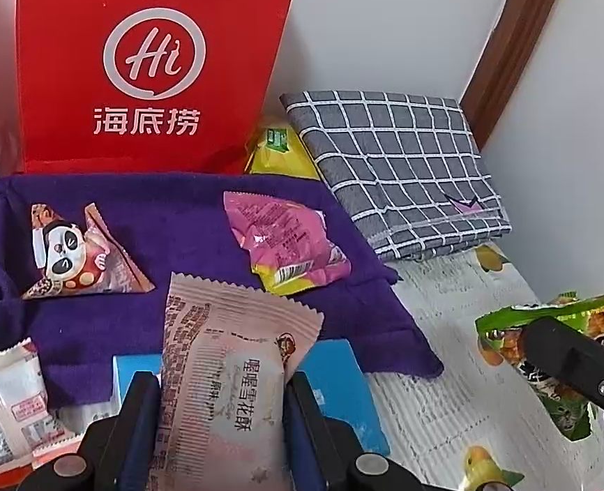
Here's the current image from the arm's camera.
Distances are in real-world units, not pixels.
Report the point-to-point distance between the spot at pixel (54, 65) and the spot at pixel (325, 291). 305 millimetres.
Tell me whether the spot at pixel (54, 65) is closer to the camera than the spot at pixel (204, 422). No.
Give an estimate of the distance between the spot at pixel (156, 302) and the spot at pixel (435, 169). 439 millimetres.
